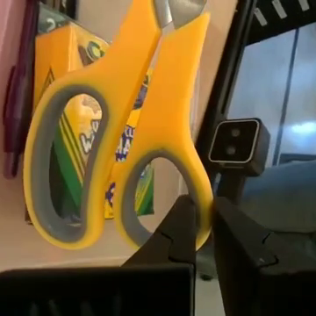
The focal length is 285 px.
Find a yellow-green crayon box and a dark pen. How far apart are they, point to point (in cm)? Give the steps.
Yellow-green crayon box: pixel (84, 114), depth ≈ 14.0 cm
Dark pen: pixel (17, 96), depth ≈ 14.5 cm
Difference in the image plane ≈ 3.7 cm
Depth difference = 14.5 - 14.0 = 0.5 cm
Straight-line distance = √(difference in the image plane² + depth difference²) = √(3.7² + 0.5²) = 3.7 cm
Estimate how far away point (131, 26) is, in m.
0.09
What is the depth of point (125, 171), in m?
0.10
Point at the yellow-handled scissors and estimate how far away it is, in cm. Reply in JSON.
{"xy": [114, 131], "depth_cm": 9.9}
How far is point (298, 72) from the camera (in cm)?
268.9
